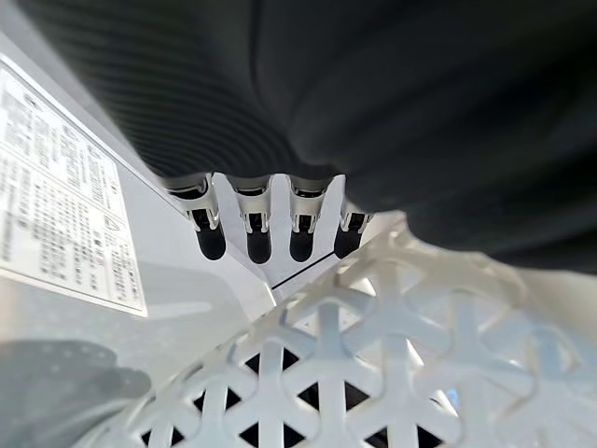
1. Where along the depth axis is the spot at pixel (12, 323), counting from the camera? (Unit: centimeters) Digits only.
12.3
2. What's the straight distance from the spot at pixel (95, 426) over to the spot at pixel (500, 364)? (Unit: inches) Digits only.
6.1
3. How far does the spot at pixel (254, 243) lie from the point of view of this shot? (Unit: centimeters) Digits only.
17.0
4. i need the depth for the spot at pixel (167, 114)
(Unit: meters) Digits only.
0.067
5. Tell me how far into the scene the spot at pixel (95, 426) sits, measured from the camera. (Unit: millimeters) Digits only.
122
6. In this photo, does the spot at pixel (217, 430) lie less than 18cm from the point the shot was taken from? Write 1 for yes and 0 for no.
1
